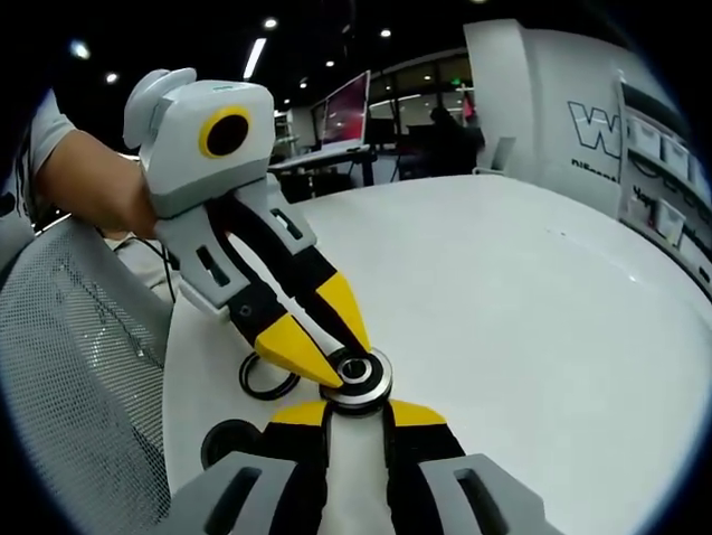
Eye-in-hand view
How far from the camera would you say the wheel near (x=363, y=378) is, in cm? No need to be exact. 12
How far from the camera would you say pixel (x=190, y=435) is, in cm? No need to be exact. 10
How far from the camera would you say pixel (x=424, y=150) is, in cm? No need to be exact. 169
How far from the camera would you say pixel (x=295, y=304) is, in cm? No need to be exact. 21
How far from the camera would you say pixel (x=335, y=330) is, in cm? No need to be exact. 13
